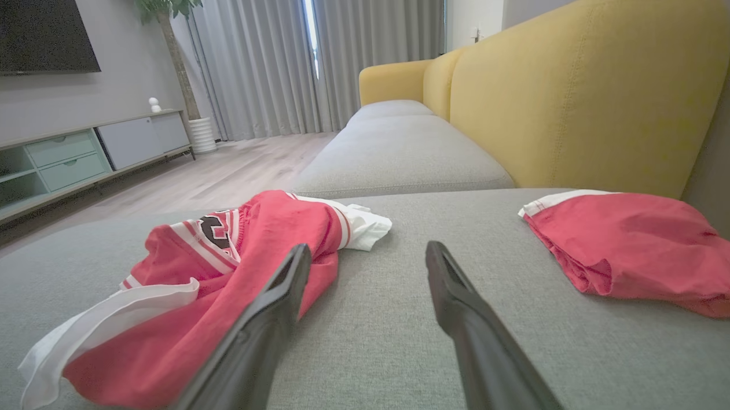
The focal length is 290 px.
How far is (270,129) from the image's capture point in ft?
12.495

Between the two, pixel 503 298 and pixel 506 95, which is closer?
pixel 503 298

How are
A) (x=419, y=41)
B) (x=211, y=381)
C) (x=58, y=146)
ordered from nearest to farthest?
1. (x=211, y=381)
2. (x=58, y=146)
3. (x=419, y=41)

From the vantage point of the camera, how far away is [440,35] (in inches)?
128.46

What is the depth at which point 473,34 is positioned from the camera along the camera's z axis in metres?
2.107

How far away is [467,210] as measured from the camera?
39.2 cm

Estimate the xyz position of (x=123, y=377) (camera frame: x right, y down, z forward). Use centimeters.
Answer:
(-15.1, 10.7, 16.3)

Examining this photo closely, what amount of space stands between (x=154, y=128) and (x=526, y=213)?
115.31 inches

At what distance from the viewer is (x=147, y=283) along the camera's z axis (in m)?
0.201

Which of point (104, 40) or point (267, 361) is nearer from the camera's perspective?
point (267, 361)

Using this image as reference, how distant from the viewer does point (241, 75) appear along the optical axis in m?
3.578

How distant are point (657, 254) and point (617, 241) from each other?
29 mm

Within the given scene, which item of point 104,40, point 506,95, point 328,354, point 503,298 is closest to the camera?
point 328,354

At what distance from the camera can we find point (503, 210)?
0.384 metres

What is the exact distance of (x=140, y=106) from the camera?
8.755 feet

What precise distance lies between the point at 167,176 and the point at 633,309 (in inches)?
113.35

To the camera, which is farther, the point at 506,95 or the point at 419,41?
the point at 419,41

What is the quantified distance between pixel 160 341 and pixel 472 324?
205 mm

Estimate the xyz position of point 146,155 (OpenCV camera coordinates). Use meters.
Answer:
(-1.777, -0.406, 2.313)

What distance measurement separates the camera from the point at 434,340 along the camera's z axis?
201mm

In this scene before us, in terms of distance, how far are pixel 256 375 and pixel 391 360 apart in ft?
0.502

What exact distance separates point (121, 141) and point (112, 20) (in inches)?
48.41

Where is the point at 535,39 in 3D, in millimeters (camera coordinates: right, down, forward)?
(368, -357, 631)
